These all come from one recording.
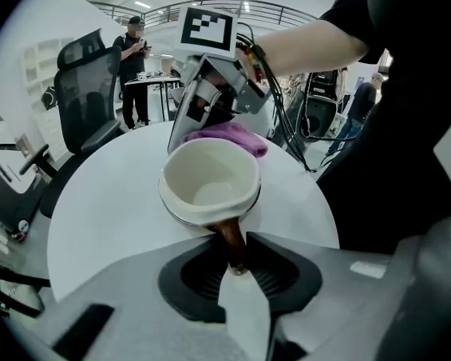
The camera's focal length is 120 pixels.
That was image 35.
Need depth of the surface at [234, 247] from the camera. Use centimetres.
9.2
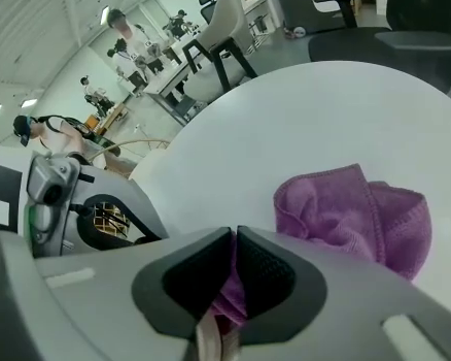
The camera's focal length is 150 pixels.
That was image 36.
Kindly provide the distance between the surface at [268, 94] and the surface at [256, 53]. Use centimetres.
191.1
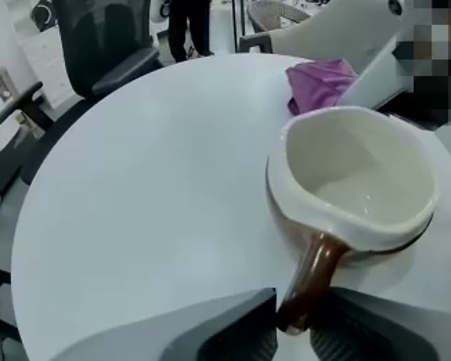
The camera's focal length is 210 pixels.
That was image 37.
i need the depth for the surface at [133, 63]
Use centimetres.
50.6
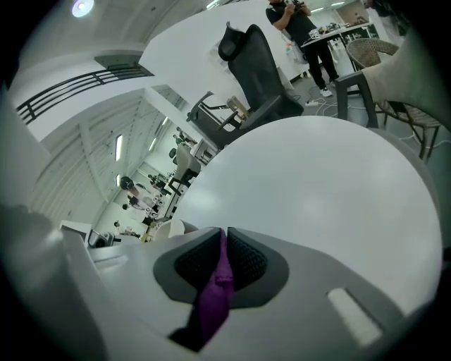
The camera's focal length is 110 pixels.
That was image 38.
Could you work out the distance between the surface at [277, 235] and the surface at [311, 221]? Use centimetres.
3.6
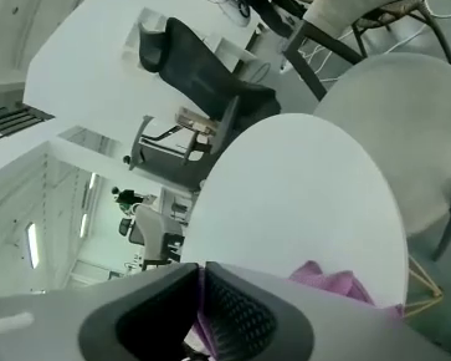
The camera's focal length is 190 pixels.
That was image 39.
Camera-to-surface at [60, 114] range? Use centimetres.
252.8
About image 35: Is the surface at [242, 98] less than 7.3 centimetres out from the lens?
No
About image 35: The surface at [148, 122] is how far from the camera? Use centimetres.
159.6
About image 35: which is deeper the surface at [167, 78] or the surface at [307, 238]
surface at [167, 78]
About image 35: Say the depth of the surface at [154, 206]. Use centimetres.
15.6
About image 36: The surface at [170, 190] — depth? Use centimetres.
25.0
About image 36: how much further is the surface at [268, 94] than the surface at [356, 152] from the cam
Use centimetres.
8.4
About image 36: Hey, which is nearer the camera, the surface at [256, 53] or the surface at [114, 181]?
surface at [114, 181]
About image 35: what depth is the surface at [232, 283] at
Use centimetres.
11.1
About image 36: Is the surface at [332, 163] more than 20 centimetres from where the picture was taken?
No
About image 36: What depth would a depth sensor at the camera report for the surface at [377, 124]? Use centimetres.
11.1
